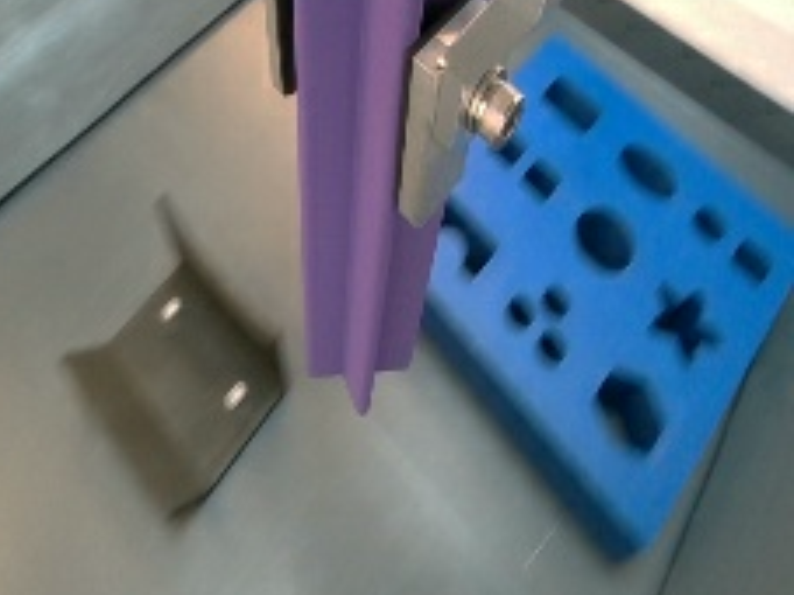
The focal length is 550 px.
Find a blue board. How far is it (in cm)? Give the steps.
Pixel: (603, 285)
Endpoints: (497, 406), (707, 163)
Size in pixels = √((707 − 497)² + (406 − 163)²) = 321 px
Actual size ≈ 22.9 cm
Depth = focal length × actual size ÷ size in pixels = 550 × 22.9 ÷ 321 = 39.2 cm
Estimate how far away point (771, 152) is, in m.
0.488
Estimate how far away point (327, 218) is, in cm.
16.2
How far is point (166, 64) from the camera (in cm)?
54.2
